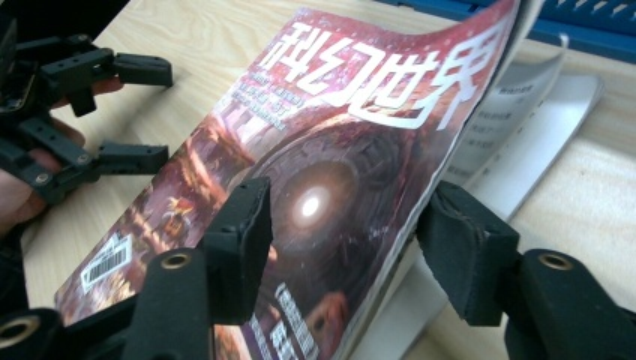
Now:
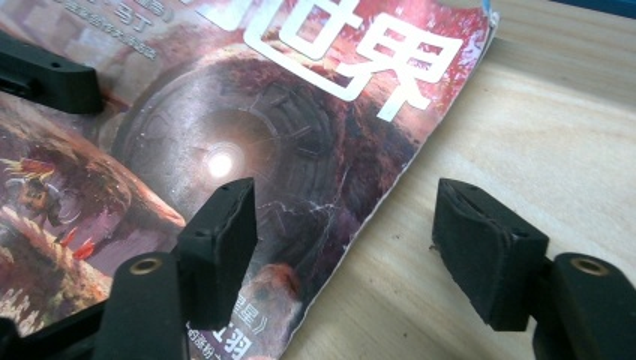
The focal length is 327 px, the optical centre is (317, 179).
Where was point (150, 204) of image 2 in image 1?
hidden
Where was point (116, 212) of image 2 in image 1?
hidden
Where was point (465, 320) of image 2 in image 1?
out of view
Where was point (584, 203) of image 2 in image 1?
out of view
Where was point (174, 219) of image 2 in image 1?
hidden
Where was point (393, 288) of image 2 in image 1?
out of view
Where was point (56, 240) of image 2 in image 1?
hidden
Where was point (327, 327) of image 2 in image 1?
out of view
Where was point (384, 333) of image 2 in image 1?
out of view
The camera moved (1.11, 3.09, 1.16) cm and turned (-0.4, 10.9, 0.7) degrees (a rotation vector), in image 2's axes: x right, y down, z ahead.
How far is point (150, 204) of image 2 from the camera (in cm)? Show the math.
In image 1: hidden, so can't triangulate
Depth ~ 12.7 cm
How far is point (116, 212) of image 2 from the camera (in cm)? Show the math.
In image 1: hidden, so can't triangulate
Depth ~ 12.8 cm
